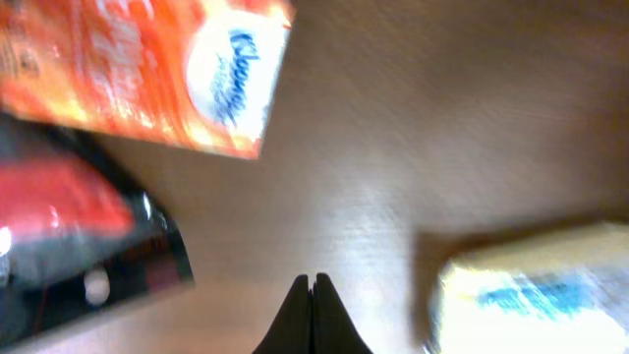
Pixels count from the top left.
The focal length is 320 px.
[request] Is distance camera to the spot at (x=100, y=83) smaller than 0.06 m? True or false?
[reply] false
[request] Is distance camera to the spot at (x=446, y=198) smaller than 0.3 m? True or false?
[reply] true
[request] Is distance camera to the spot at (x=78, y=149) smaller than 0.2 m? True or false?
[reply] true
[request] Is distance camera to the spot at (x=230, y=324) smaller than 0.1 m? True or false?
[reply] false
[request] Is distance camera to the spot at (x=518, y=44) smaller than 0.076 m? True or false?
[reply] false
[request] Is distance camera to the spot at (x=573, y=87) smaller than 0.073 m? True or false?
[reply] false
